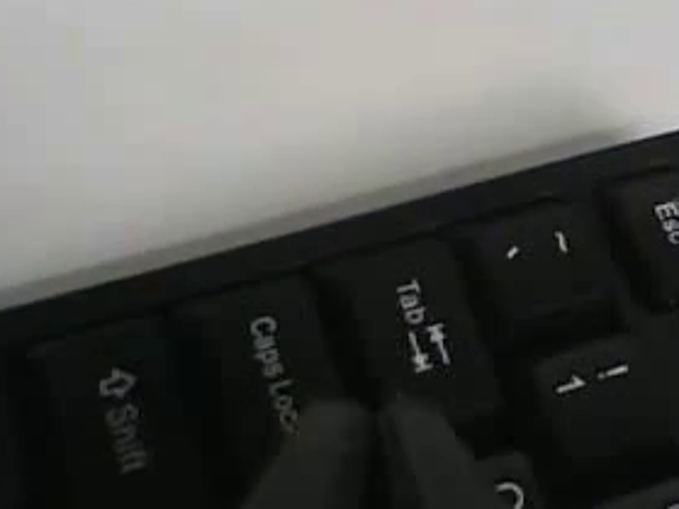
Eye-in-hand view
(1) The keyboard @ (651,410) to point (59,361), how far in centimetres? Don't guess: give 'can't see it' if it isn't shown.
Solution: 7.3 cm
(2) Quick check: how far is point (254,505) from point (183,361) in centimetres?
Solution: 5.6 cm
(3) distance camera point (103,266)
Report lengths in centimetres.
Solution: 16.7 cm
